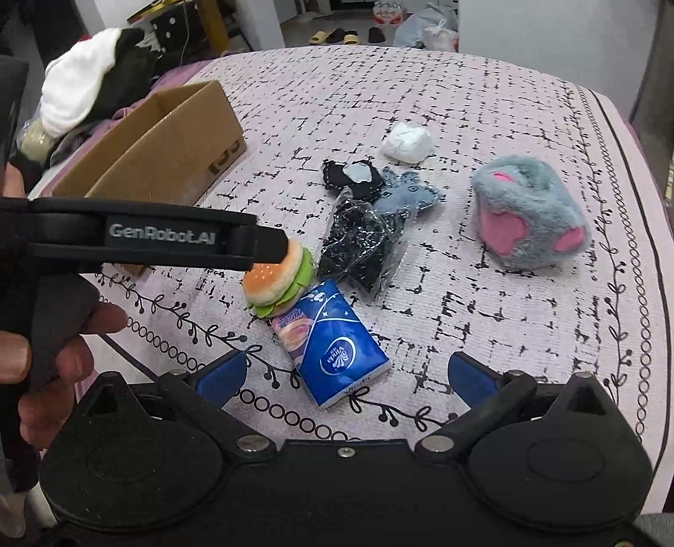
The blue tissue pack is at a depth of 7.3in.
A grasp on the blue tissue pack requires a jaw opening of about 2.0in.
The distance between the camera and the cardboard box located at (167, 152) comes out to 9.5in.
Taking depth into account, the blue tissue pack located at (333, 352) and the cardboard box located at (167, 152) are 9.1in apart.
